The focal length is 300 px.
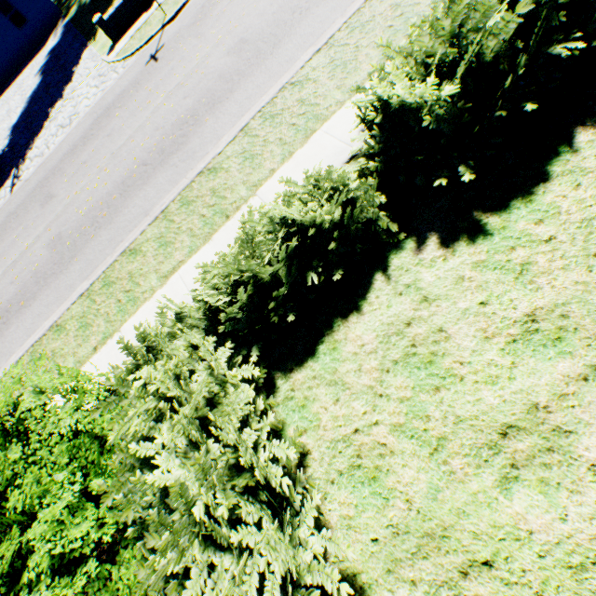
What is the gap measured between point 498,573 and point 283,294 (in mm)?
3676

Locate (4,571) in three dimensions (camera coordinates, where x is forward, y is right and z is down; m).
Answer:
(3.23, -3.18, 2.96)

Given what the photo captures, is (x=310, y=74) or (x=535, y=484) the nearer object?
(x=535, y=484)

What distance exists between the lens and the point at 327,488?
144 inches

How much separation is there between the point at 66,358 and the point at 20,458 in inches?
122

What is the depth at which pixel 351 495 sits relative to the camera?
3533 mm

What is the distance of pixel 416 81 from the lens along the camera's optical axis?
3863 mm

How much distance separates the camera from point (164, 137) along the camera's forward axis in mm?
8586

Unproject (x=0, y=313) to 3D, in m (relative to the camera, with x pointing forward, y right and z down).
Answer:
(9.19, -9.17, 0.47)

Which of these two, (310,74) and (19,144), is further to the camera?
(19,144)

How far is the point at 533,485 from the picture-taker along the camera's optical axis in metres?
2.91

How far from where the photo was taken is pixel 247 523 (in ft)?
10.8

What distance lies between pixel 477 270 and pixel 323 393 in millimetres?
2568

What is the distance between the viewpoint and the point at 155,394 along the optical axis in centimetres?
390

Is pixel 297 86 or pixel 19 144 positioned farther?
pixel 19 144

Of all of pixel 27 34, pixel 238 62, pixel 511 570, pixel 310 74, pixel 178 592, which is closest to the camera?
pixel 511 570

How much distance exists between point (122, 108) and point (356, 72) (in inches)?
360

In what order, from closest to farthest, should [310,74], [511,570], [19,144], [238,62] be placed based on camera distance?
1. [511,570]
2. [310,74]
3. [238,62]
4. [19,144]

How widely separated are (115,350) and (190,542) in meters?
4.35

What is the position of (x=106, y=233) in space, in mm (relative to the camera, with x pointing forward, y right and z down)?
(8141, -5228, -1768)

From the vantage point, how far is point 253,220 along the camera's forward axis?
14.0 ft

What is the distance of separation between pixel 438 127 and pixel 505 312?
8.44 ft

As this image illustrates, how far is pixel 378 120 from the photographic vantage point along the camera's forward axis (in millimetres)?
3912
